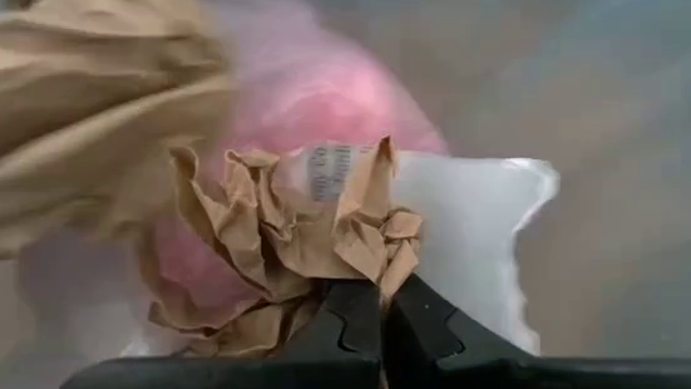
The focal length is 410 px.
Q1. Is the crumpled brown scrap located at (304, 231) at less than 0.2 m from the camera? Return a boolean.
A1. true

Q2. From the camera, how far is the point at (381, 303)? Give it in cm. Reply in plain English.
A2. The camera is separated from the point at (381, 303) by 8.4 cm.

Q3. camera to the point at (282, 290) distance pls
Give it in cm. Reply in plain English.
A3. The point at (282, 290) appears at a camera distance of 10.0 cm.

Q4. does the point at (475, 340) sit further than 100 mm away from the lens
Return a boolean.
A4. false

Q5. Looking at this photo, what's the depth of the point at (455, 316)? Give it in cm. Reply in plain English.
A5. Measured from the camera, the point at (455, 316) is 7.1 cm away.

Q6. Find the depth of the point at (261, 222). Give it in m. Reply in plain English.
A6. The range from the camera to the point at (261, 222) is 0.101 m.

